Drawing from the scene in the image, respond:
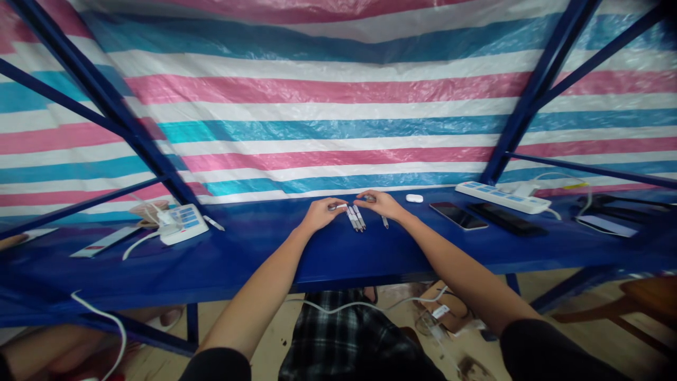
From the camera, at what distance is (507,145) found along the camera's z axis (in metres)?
0.565

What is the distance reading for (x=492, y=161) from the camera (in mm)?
617

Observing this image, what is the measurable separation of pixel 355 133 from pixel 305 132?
165mm

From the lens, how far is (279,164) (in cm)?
57.8

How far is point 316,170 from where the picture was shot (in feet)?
2.035

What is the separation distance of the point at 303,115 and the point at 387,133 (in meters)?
0.290

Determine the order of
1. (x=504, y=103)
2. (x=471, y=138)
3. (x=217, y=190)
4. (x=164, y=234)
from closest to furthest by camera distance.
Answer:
(x=164, y=234)
(x=504, y=103)
(x=471, y=138)
(x=217, y=190)

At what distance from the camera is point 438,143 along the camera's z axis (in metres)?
0.609

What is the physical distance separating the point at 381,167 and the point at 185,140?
0.675 m

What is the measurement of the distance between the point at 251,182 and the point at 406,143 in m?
0.616

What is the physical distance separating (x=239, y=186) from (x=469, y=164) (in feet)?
2.988

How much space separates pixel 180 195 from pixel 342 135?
0.640 meters

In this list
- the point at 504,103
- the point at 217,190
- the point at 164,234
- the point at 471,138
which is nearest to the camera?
the point at 164,234

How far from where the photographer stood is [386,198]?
16.41 inches

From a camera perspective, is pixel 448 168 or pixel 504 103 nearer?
pixel 504 103

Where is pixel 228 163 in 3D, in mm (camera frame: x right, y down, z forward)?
(-385, -131, 586)

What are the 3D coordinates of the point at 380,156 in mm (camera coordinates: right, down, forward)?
(160, -172, 621)

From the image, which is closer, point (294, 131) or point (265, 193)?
point (294, 131)

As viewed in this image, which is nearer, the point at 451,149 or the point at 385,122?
the point at 385,122

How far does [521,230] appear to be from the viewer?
0.621 meters

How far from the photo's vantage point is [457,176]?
0.692 meters

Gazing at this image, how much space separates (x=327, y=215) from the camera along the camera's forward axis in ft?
1.366

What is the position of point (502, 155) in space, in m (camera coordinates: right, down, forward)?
(0.582, -0.166, 0.586)
